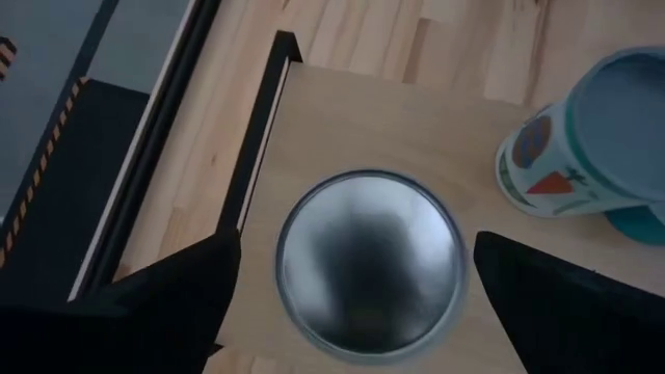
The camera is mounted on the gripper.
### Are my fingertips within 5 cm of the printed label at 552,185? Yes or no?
No.

